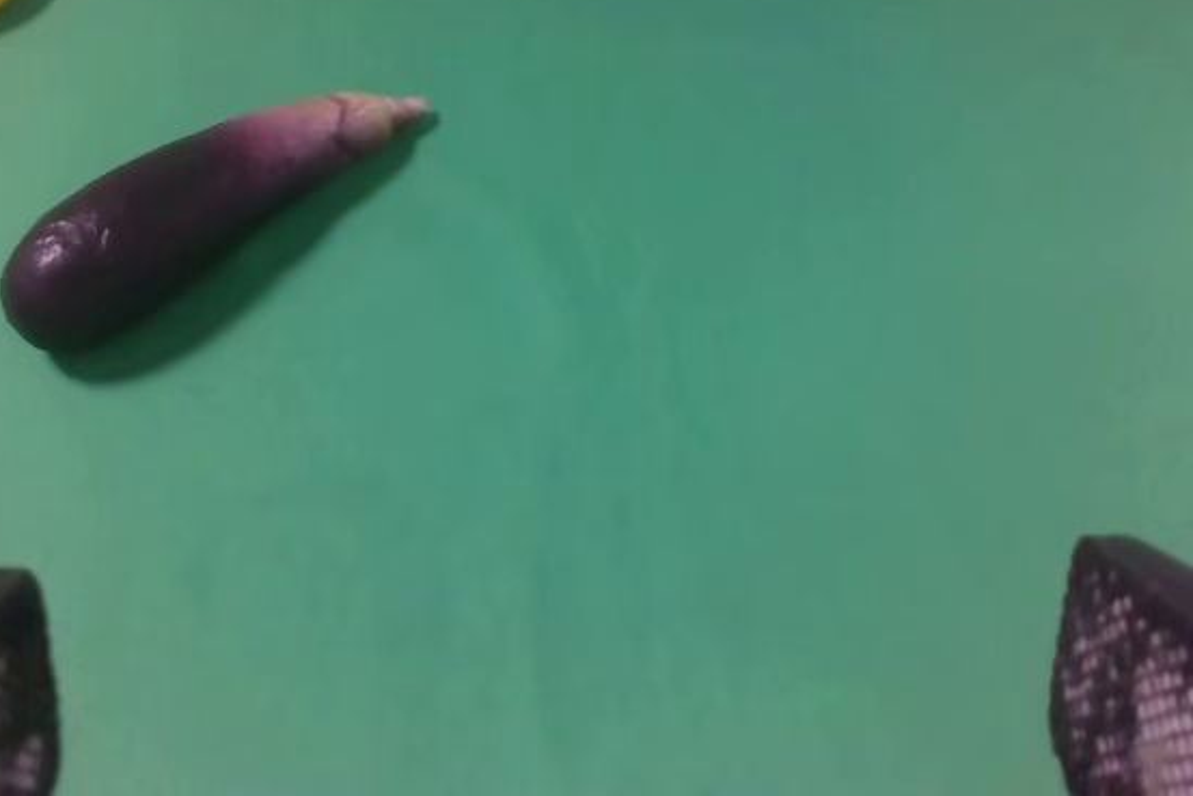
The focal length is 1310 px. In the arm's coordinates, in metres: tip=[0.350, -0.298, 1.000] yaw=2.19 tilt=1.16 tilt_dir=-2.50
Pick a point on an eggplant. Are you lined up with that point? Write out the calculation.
Eggplant: at (121, 244)
Going straight down, the gripper lands: below the picture
Gap right in the picture ≈ -0.127 m
Gap up in the picture ≈ 0.246 m
Picture right, in the arm's axes = (cos(yaw), sin(yaw)) = (cos(2.19), sin(2.19)) = (-0.580, 0.814)
Picture up, in the arm's axes = (-sin(yaw), cos(yaw)) = (-0.814, -0.580)
Move = gap right · picture right + gap up · picture up = -0.127 · (-0.580, 0.814) + 0.246 · (-0.814, -0.580) = (-0.127, -0.246) m
Goal = tip + move = (0.350, -0.298) + (-0.127, -0.246) = (0.223, -0.544) m
Length of the move = √((-0.127)² + (-0.246)²) = 0.277 m
Lined up (within 0.02 m)? 0.277 ≥ 0.02, so no
